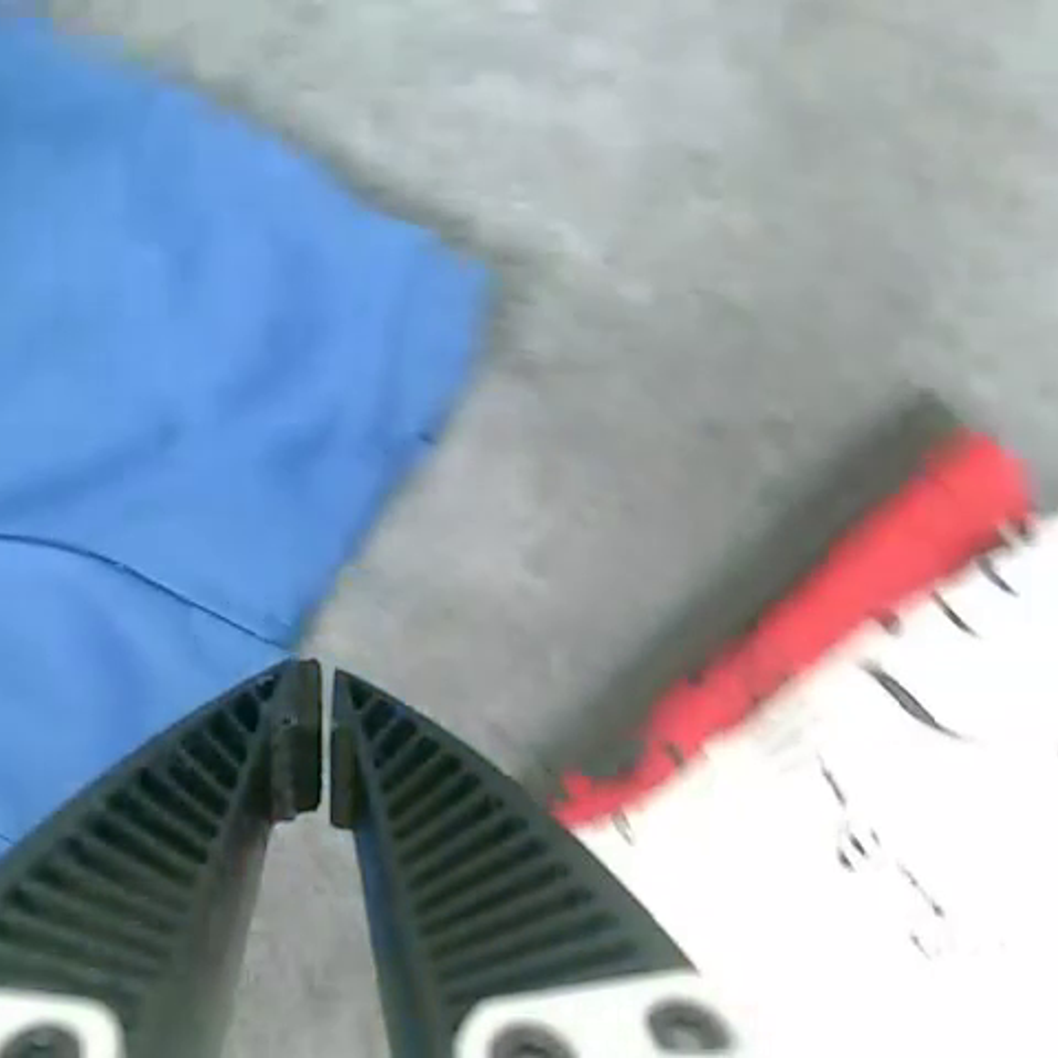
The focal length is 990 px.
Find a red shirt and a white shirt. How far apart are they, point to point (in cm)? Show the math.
Red shirt: at (867, 583), depth ≈ 25.5 cm
White shirt: at (900, 862), depth ≈ 24.7 cm
Difference across the image ≈ 6.9 cm
Depth difference = 25.5 - 24.7 = 0.8 cm
Distance = √(difference across the image² + depth difference²) = √(6.9² + 0.8²) = 6.9 cm
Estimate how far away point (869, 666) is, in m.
0.25
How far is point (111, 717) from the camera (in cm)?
26.0
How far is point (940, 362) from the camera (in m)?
0.28
